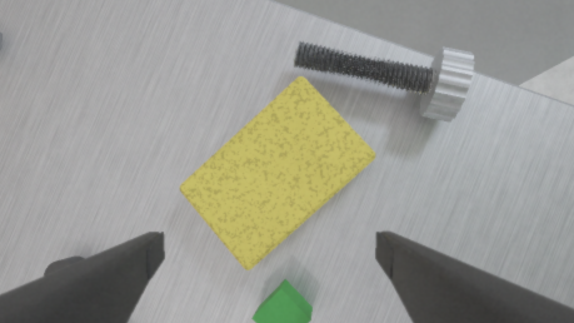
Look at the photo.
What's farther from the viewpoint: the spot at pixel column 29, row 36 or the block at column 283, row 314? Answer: The farther one is the spot at pixel column 29, row 36.
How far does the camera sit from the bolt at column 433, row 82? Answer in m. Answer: Around 0.208 metres.
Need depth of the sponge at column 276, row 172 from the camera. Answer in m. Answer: It's 0.213 metres away.
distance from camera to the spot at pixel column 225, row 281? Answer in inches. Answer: The depth is 9.4 inches.
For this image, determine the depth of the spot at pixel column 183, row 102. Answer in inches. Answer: The spot at pixel column 183, row 102 sits about 9.8 inches away.
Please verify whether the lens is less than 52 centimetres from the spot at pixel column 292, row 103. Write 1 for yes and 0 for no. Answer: 1
